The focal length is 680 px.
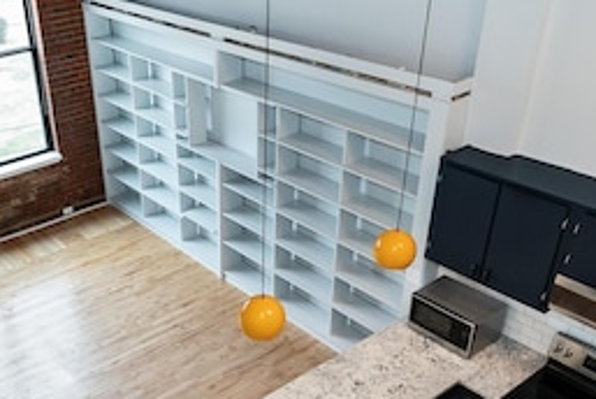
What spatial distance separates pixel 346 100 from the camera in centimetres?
533

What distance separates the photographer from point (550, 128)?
4449mm

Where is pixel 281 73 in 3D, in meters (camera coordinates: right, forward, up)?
(-0.17, 5.74, 1.00)

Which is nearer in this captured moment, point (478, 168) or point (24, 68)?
point (478, 168)

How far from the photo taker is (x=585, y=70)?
13.8ft

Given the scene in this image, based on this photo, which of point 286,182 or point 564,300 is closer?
point 564,300

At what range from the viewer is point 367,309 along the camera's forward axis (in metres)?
5.63

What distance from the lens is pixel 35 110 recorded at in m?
7.23

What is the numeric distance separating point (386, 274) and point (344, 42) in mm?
1785

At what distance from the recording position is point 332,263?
5640 mm

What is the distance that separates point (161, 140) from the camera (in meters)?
7.21

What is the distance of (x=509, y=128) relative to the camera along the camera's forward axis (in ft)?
14.9

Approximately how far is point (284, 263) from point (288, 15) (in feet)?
6.94

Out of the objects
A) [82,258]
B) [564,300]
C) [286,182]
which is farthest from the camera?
[82,258]

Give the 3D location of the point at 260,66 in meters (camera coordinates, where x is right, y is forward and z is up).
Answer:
(-0.35, 5.88, 1.09)

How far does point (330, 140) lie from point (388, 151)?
22.9 inches

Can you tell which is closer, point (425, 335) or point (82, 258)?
point (425, 335)

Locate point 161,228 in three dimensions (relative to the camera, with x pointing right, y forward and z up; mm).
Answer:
(-1547, 7421, -330)

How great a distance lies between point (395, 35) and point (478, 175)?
1.23 metres

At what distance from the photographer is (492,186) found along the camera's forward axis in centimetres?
437

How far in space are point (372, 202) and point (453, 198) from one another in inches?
35.8

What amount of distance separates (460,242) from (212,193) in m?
2.84

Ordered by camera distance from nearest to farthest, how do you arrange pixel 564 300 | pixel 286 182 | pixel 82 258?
1. pixel 564 300
2. pixel 286 182
3. pixel 82 258
